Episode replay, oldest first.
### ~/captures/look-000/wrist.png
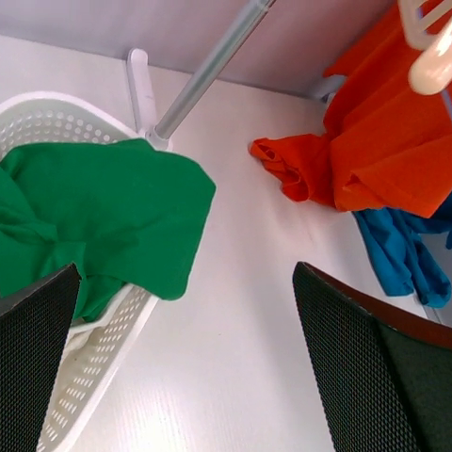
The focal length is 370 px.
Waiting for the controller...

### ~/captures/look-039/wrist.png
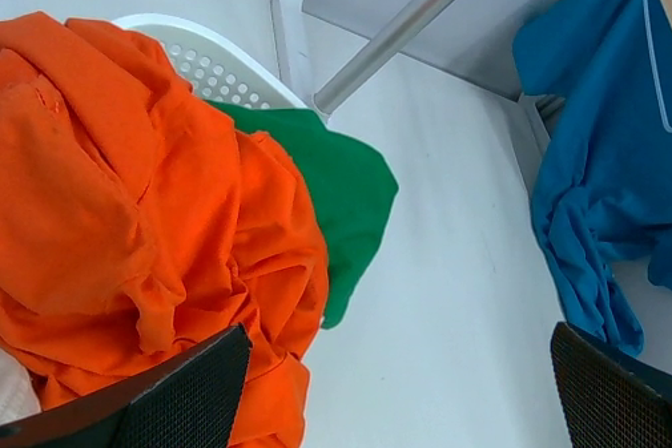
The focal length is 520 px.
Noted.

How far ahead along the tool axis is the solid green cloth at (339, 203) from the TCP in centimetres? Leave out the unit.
21.5
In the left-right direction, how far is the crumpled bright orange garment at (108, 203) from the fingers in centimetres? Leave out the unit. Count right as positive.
-12.5
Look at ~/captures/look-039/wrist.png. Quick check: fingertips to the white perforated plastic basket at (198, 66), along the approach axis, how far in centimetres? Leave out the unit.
32.1
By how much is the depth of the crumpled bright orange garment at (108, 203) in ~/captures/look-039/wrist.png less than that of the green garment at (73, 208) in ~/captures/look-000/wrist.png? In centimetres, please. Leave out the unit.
12.1
